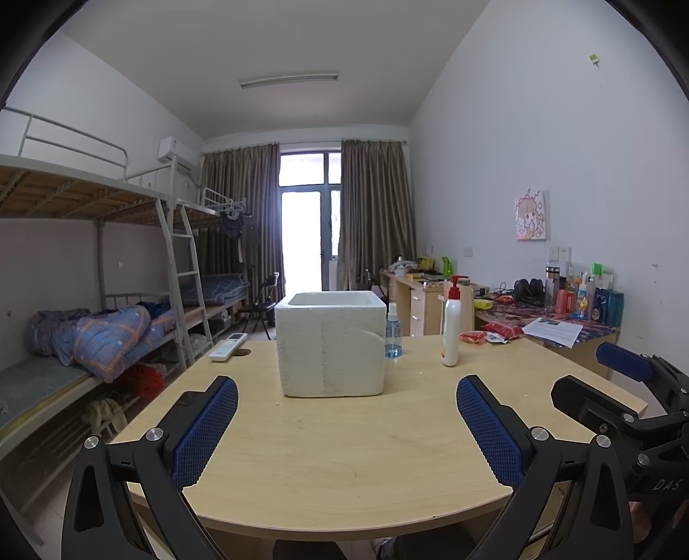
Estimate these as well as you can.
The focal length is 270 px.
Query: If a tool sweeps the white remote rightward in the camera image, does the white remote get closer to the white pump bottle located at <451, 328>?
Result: Yes
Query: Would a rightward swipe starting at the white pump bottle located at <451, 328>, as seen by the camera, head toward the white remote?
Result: No
